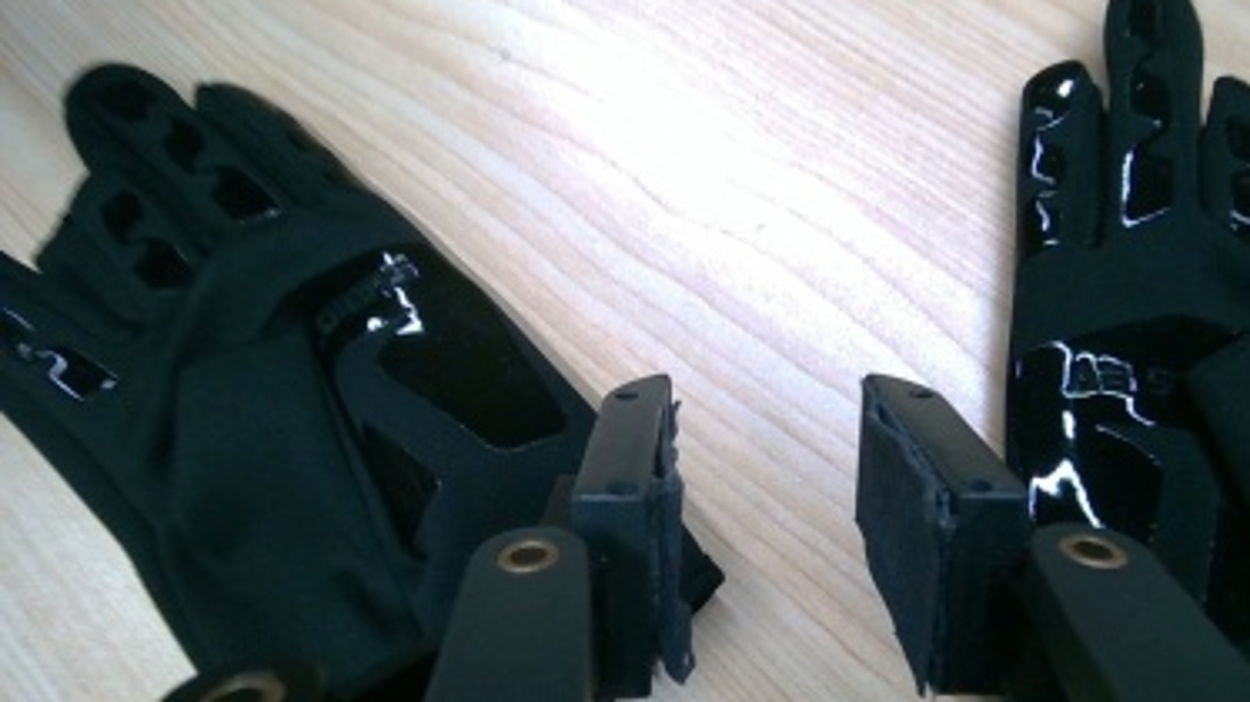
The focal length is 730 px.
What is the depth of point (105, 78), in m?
0.193
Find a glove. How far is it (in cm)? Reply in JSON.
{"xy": [299, 409], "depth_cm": 16.0}
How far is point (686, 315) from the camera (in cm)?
18.2
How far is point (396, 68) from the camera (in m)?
0.207
